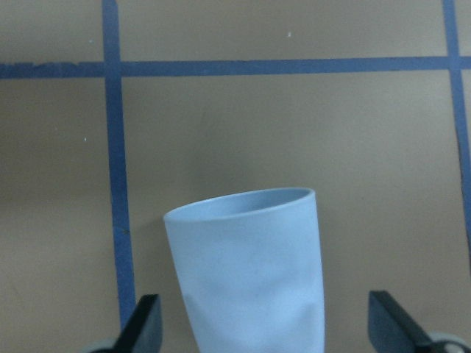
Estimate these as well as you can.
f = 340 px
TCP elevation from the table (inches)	2.3
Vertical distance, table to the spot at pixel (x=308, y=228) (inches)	2.3
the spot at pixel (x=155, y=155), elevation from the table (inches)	0.0
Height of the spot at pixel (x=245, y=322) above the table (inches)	2.6
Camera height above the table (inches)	8.6
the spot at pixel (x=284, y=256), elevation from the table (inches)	2.7
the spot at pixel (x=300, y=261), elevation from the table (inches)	2.5
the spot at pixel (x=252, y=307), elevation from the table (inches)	2.6
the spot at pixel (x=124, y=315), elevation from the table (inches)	0.0
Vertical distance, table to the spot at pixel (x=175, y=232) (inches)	2.2
